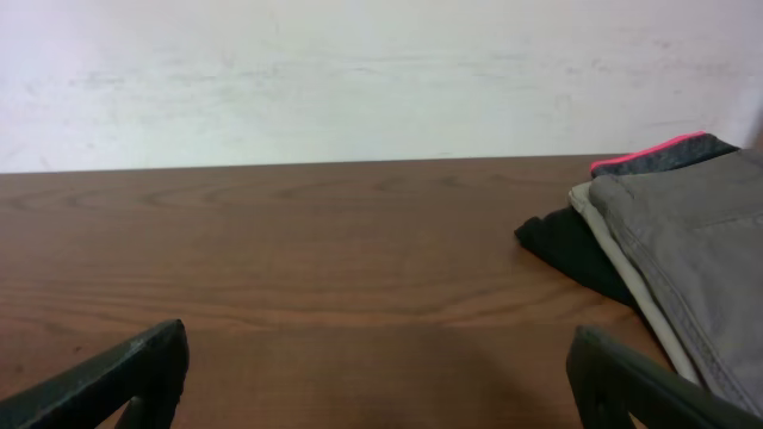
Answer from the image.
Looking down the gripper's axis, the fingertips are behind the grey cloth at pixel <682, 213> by 288 millimeters.
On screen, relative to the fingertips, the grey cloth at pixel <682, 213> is higher.
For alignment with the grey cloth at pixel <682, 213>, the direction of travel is right.
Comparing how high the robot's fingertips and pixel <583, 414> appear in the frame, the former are higher.
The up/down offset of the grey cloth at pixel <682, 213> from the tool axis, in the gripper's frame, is 93 millimeters down.
